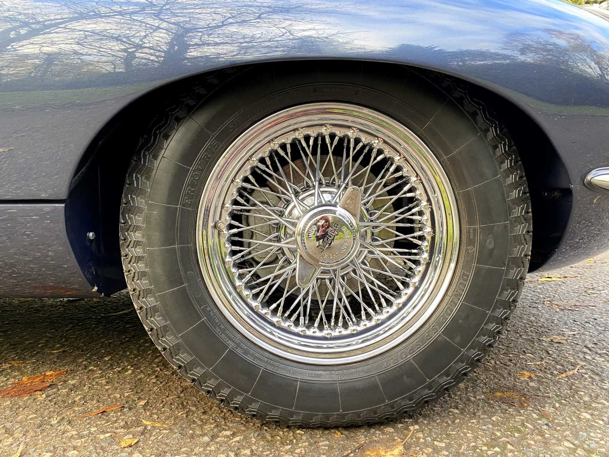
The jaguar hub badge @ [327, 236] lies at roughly 42.9 in from the camera.
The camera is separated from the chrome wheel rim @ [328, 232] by 42.9 in.
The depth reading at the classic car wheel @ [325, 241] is 42.9 in.
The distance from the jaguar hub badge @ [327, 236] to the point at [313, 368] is 8.4 in.
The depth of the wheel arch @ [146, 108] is 42.4 in.
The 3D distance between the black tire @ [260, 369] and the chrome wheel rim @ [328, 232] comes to 9.5 in.
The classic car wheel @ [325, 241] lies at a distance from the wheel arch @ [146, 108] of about 13.9 in.
